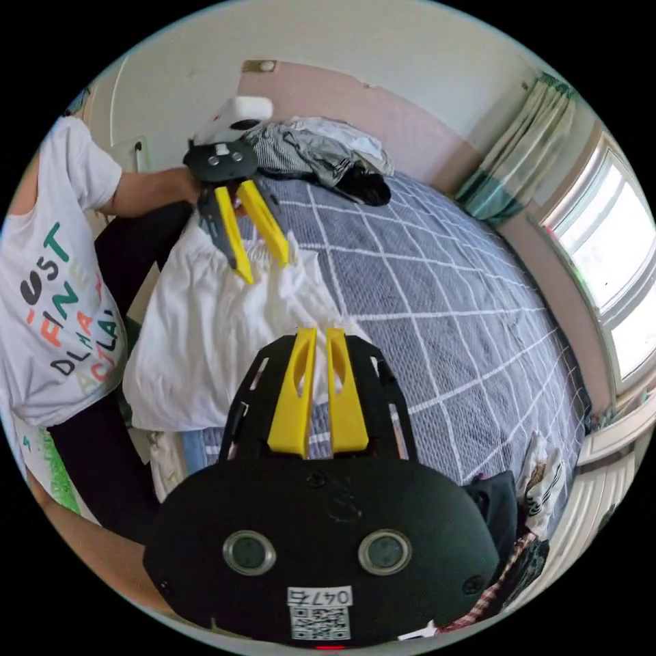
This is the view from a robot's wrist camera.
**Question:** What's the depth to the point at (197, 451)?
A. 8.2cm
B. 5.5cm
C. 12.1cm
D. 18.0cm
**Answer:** D

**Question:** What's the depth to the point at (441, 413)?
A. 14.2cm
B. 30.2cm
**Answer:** B

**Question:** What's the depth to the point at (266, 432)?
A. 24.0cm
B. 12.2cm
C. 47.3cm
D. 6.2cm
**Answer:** D

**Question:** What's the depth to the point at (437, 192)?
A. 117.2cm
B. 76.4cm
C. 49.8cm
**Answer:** A

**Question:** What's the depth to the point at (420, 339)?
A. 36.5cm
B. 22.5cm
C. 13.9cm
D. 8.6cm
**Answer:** A

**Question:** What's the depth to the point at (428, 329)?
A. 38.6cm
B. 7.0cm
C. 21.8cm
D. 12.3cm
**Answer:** A

